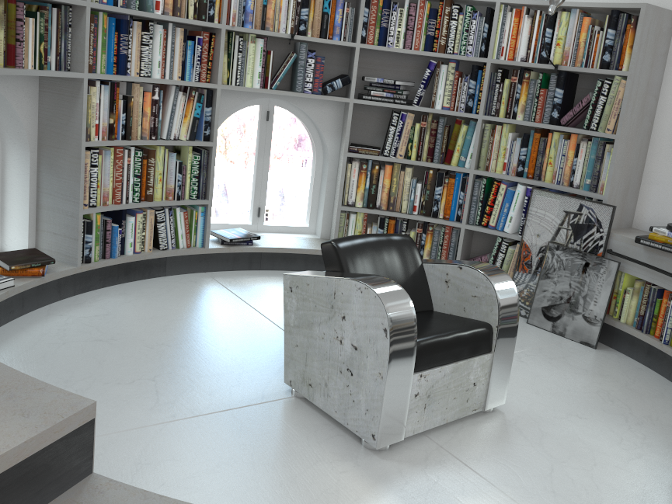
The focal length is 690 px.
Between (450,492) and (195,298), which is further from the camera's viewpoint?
(195,298)

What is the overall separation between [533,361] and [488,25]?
7.40ft

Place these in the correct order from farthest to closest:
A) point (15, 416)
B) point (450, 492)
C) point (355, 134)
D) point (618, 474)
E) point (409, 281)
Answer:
1. point (355, 134)
2. point (409, 281)
3. point (618, 474)
4. point (450, 492)
5. point (15, 416)

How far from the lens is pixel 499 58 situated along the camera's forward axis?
456 cm

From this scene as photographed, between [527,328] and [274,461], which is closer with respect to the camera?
[274,461]

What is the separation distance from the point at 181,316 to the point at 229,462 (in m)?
1.50

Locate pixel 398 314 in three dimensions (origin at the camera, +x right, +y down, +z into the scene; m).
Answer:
(0.24, 0.24, 2.65)

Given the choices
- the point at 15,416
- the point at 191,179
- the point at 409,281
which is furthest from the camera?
the point at 191,179

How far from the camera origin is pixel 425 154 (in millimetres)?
4890

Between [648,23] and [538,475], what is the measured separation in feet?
9.00

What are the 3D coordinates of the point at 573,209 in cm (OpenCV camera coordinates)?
(151, -27, 433)

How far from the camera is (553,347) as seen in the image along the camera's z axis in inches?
162

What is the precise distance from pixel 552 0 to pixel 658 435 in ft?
8.31

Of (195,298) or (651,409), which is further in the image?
(195,298)

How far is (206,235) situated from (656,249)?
9.32 feet

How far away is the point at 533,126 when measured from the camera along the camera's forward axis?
4.49 metres

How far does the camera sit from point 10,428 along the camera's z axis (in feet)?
4.57

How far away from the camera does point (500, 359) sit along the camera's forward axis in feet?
10.2

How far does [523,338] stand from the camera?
422cm

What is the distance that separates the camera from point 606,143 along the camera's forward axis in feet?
13.9

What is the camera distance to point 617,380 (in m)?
3.74

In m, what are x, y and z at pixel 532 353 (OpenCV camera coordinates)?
(1.14, 0.59, 3.99)

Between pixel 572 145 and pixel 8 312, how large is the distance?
345 cm
